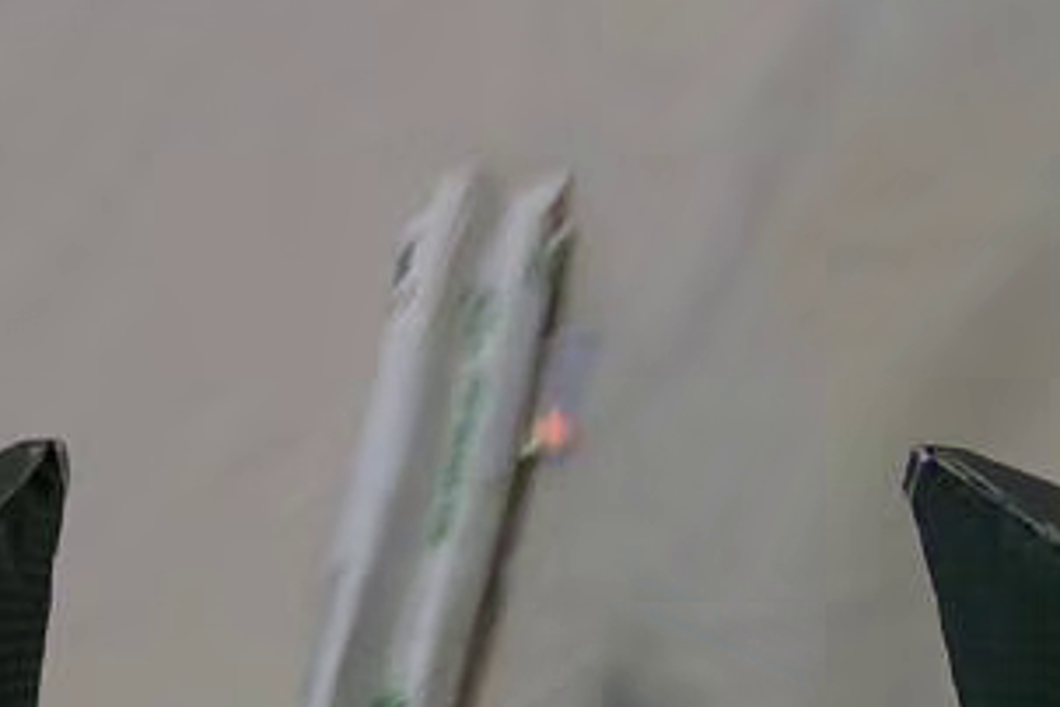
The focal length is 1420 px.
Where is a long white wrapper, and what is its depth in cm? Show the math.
Location: (414, 582)
Endpoints: (330, 584), (480, 619)
Size in pixels = sqrt((480 - 330)^2 + (619 - 584)^2) = 154 px
Real size: about 2.4 cm
Distance from the camera = focal length * real size / size in pixels = 1420 * 2.4 / 154 = 22.1 cm
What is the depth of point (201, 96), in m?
0.38
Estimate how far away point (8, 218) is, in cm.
41.6
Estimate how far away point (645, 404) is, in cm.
21.1
